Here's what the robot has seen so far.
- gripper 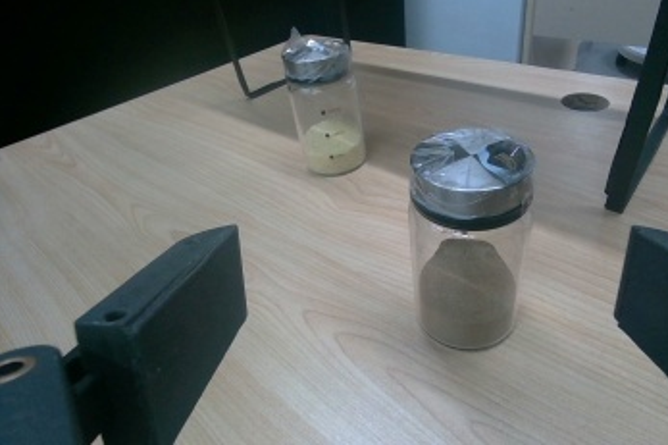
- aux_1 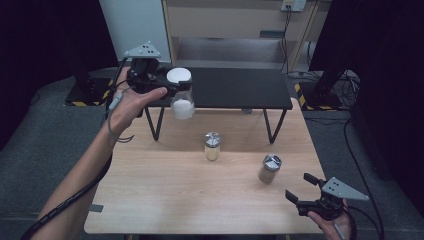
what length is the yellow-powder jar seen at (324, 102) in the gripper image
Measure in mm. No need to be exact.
130 mm
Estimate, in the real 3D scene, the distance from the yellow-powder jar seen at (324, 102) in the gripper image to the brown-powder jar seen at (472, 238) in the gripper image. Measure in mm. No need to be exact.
236 mm
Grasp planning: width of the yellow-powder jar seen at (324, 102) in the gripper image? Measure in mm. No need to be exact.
66 mm
